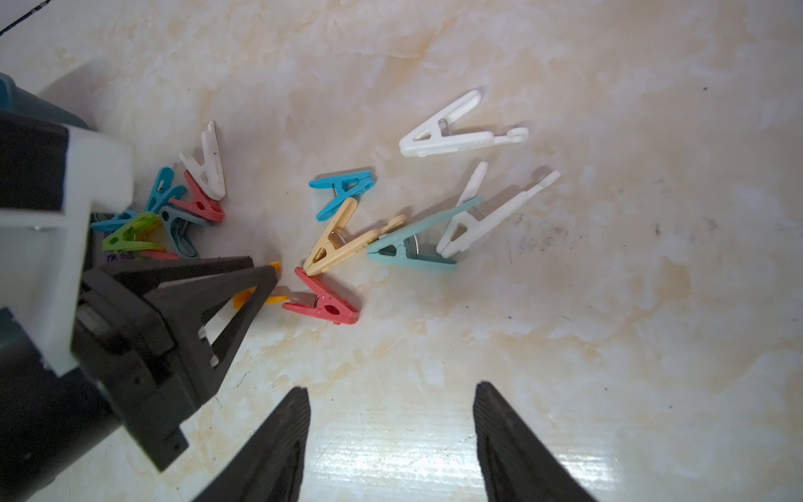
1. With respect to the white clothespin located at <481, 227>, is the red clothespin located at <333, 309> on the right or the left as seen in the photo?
left
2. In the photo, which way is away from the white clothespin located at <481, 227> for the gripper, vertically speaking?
down
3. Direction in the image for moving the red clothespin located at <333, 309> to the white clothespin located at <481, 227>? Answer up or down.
up
